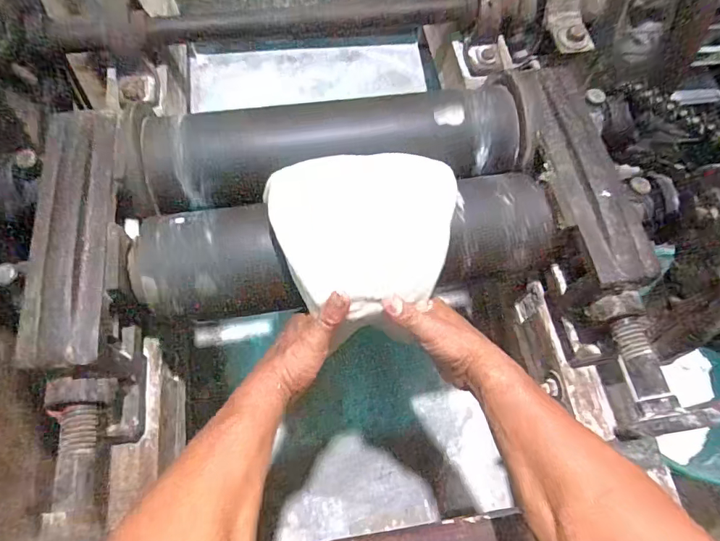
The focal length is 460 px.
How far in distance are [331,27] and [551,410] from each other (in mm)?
794

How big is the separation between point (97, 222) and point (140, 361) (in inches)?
6.28

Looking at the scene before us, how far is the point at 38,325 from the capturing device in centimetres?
39.1

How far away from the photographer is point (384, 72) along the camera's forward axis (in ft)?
3.14

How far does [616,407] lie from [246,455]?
401 mm

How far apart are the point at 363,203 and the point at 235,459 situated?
0.818 ft

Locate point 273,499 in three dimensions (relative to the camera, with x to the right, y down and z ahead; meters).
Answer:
(-0.146, 0.386, 0.777)

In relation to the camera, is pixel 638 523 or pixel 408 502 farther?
pixel 408 502

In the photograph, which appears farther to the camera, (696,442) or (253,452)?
(696,442)

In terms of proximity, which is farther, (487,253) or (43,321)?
(487,253)

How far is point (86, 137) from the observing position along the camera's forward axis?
0.48 meters

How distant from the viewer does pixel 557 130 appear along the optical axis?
1.684 feet

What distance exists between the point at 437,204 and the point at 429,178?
0.097 feet

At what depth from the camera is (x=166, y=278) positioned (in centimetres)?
42.4

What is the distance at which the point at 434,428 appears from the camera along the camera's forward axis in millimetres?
816

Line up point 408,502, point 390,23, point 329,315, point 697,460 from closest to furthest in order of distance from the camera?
point 329,315 < point 408,502 < point 390,23 < point 697,460

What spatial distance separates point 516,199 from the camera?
1.532 ft

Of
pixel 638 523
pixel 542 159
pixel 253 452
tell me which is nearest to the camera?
pixel 638 523

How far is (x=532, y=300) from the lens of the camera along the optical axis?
1.918 ft

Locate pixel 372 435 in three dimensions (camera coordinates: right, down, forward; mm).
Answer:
(22, 292, 816)

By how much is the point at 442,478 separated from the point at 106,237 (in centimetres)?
66.5

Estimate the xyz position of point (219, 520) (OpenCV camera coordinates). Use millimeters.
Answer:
(-97, 172, 318)

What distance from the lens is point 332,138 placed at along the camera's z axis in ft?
1.73
